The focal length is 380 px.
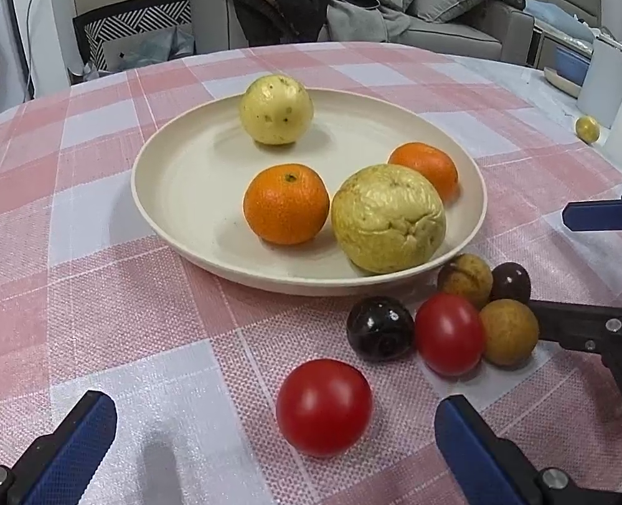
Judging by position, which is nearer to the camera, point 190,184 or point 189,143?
point 190,184

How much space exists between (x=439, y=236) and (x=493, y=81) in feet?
2.76

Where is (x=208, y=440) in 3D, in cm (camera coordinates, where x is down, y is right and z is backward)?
(6.5, -3.5, -11.8)

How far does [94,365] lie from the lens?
0.13 meters

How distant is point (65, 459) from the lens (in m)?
0.07

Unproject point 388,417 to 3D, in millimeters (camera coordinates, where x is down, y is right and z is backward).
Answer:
(60, 29, -130)

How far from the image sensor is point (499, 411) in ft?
0.43

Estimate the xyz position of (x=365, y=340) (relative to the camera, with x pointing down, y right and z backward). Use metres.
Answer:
(0.031, 0.020, -0.135)

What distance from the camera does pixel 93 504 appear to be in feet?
0.31

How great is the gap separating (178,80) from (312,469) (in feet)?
1.28

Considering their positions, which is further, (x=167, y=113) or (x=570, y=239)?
(x=167, y=113)

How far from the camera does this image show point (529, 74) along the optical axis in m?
0.93

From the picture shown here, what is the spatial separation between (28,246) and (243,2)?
3.076 feet

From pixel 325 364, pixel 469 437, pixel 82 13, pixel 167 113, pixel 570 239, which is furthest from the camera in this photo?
pixel 82 13

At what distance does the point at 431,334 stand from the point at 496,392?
0.145 feet

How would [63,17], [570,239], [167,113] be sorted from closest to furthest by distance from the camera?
[570,239] → [167,113] → [63,17]

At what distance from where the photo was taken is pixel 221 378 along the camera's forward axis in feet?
0.45

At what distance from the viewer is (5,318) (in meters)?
0.14

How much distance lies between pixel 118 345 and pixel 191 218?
0.08 metres

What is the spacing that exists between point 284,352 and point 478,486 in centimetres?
9.1

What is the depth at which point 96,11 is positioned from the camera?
1.23 metres

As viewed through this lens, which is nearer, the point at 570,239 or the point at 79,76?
the point at 570,239

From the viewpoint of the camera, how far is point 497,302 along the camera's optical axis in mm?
143
